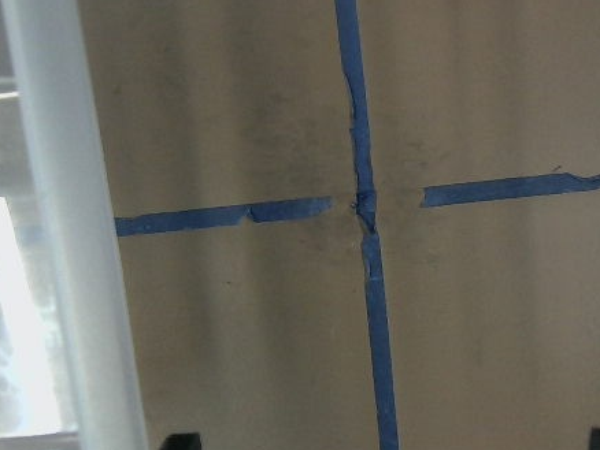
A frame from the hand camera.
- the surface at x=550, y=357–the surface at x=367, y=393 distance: 0.096 metres
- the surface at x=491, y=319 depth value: 0.318 metres
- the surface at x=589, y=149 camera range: 0.298 metres
